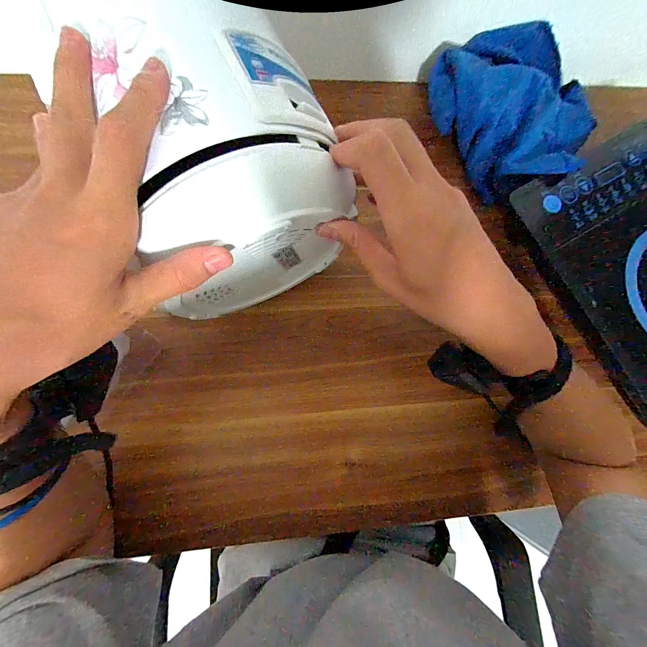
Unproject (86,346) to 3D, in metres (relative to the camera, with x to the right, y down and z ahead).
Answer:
(-0.126, 0.012, 0.147)

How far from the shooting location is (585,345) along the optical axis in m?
0.365

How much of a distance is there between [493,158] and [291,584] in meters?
0.571

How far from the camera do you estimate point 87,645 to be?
0.617 feet

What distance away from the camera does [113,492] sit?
28.1cm

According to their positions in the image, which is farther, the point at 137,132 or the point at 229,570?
the point at 229,570

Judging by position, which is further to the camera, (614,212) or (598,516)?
(614,212)

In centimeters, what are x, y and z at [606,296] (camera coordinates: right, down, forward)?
(34.7, -3.3, 34.0)

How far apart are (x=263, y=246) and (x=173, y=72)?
103mm

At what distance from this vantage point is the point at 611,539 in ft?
0.678

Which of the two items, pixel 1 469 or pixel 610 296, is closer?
pixel 1 469

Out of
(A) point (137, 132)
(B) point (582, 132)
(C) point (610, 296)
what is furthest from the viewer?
(B) point (582, 132)

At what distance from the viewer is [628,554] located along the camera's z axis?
19.5 cm

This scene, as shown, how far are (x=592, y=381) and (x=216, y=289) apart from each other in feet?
1.567

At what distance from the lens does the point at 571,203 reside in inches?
13.31

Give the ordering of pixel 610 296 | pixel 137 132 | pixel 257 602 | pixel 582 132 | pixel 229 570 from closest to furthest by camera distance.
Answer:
pixel 137 132 < pixel 257 602 < pixel 610 296 < pixel 582 132 < pixel 229 570

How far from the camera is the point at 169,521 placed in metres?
0.321

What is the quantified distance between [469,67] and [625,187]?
10.02 inches

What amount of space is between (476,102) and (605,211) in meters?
0.216

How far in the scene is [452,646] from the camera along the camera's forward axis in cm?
19.9

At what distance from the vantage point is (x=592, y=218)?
0.340m

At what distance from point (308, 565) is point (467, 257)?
395mm

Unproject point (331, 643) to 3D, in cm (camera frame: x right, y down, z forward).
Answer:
(0.6, 24.4, 21.1)
